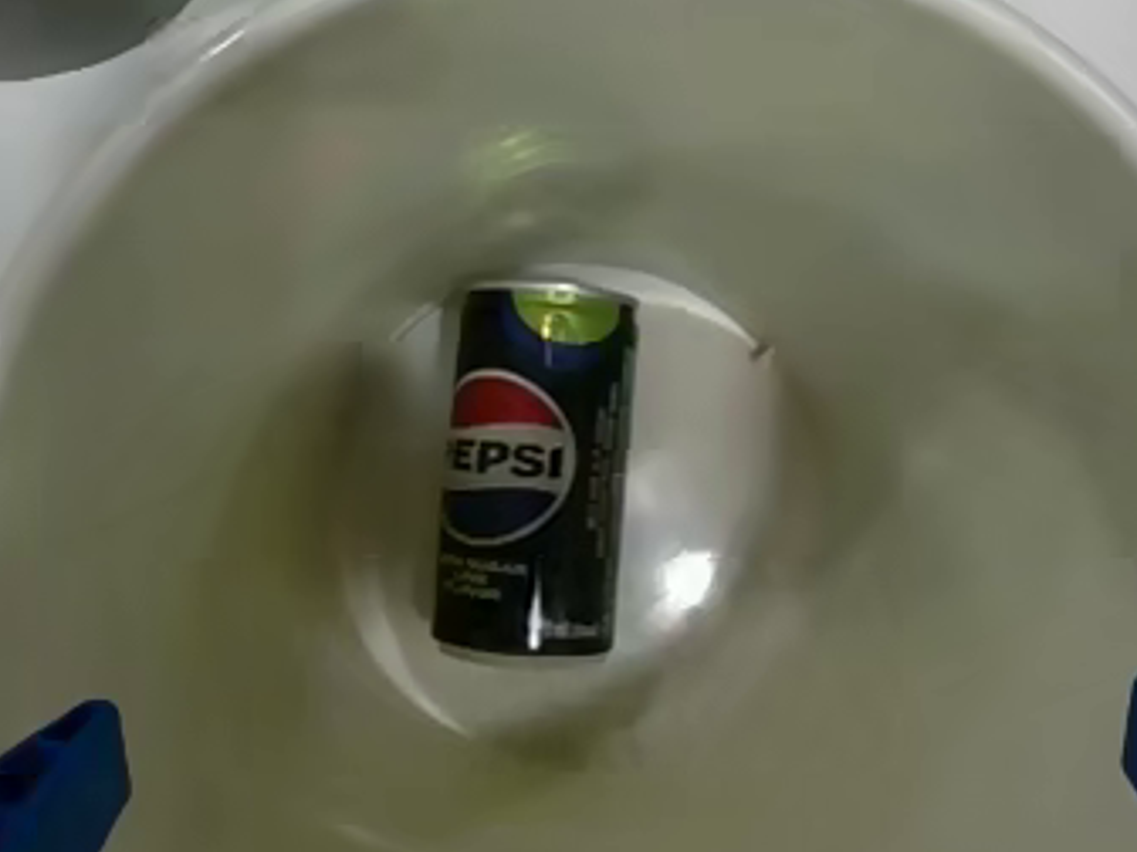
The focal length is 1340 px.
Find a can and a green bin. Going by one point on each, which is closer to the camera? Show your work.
Can: at (532, 475), depth ≈ 35.7 cm
Green bin: at (942, 245), depth ≈ 27.2 cm
Compare the depths: 27.2 < 35.7
Closer to the camera: green bin
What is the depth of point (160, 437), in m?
0.248
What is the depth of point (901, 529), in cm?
34.0
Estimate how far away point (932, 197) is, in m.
0.258
